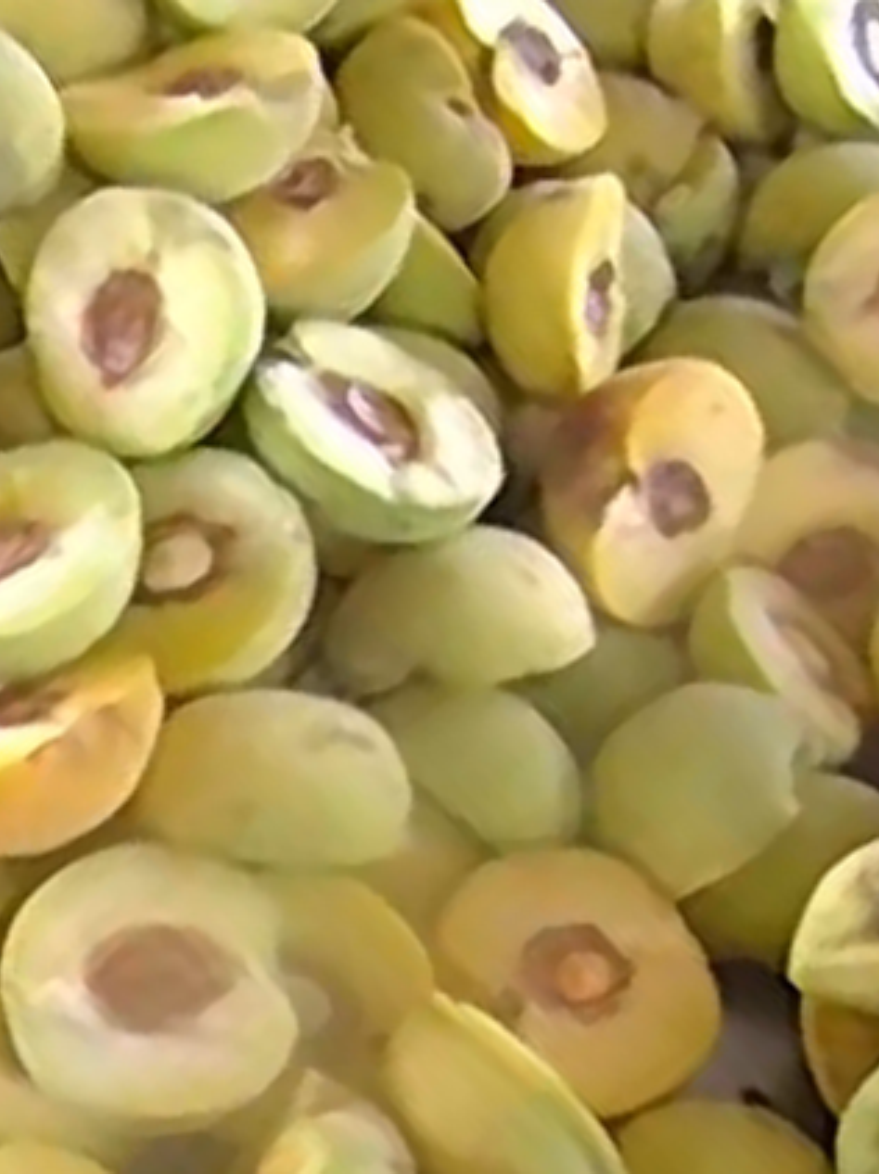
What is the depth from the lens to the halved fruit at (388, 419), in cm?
49.1
